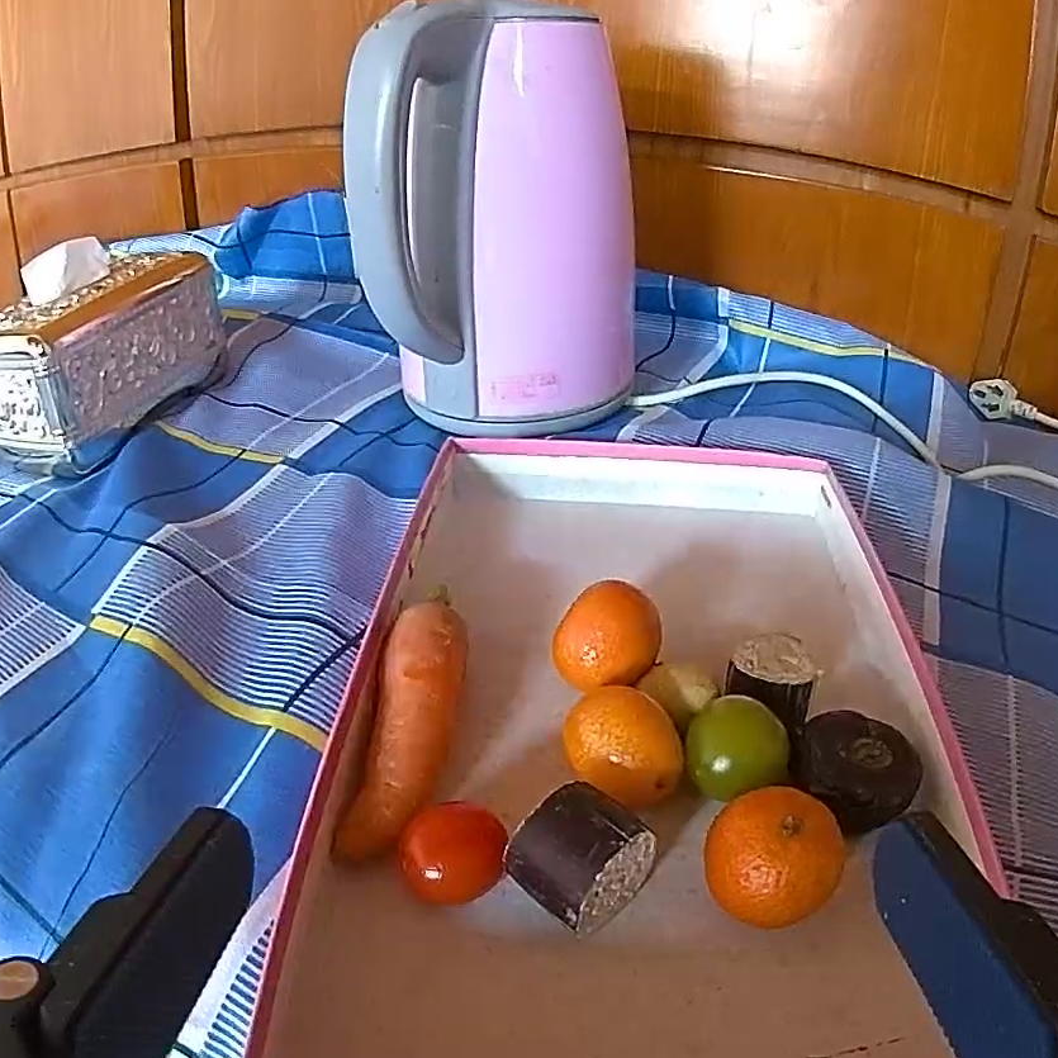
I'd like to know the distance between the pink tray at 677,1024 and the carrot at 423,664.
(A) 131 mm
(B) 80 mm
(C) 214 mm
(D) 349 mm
A
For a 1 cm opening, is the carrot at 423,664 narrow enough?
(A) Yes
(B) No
B
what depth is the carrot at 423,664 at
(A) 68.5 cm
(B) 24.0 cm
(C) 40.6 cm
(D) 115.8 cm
B
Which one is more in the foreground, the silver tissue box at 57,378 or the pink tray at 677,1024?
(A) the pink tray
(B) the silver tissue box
A
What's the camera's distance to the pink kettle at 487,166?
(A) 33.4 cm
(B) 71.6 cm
A
